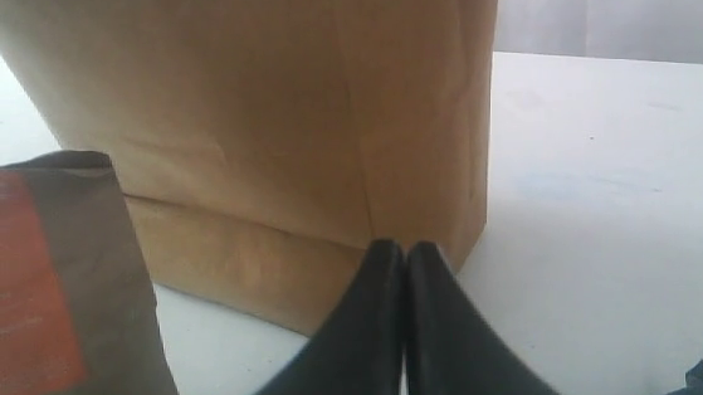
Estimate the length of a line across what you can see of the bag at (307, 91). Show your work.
Physical size: about 27.1 cm
Edges: (27, 91), (489, 91)
Size in pixels = 489 - 27 = 462 px
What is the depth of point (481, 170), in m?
0.392
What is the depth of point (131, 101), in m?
0.325
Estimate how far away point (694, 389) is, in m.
0.299
